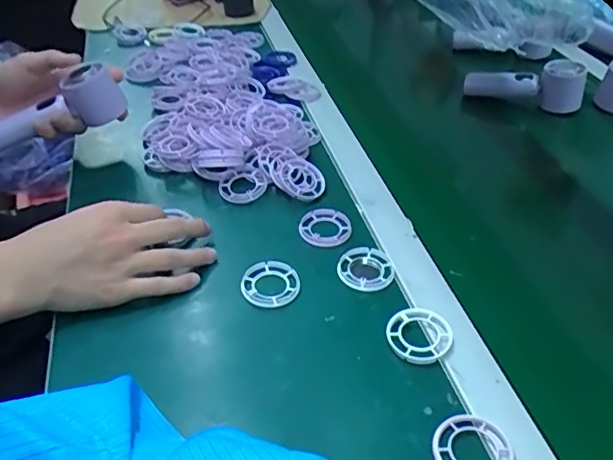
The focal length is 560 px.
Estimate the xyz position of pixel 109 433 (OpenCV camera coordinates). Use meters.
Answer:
(-0.090, 0.092, 0.256)

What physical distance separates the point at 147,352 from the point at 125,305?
0.046 metres

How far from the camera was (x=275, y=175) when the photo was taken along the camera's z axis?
64.8 cm

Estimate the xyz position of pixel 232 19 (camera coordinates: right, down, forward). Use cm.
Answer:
(-15.2, -43.0, 115.5)

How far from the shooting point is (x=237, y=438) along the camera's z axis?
11.01 inches

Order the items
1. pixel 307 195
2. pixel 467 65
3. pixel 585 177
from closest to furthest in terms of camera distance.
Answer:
1. pixel 307 195
2. pixel 585 177
3. pixel 467 65

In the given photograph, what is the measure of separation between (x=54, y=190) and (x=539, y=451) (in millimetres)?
1088

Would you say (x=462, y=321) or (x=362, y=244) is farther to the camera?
(x=362, y=244)

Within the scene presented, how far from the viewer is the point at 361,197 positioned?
634 mm

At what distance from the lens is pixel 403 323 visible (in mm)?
481

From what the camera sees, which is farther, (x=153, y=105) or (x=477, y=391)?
(x=153, y=105)

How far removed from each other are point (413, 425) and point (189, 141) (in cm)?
44.5

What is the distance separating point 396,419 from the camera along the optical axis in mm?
421

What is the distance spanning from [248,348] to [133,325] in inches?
4.16

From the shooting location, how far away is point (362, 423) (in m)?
0.425

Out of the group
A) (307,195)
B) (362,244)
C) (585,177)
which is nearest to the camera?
(362,244)

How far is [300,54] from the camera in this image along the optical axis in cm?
95.0

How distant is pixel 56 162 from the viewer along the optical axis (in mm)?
1168

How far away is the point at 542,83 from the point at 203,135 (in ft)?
1.573

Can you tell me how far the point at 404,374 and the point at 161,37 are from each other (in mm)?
872

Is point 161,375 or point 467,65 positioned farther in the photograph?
point 467,65

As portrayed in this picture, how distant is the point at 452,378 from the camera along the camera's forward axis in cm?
44.4

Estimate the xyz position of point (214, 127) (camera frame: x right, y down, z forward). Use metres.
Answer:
(-0.114, -0.127, 0.698)
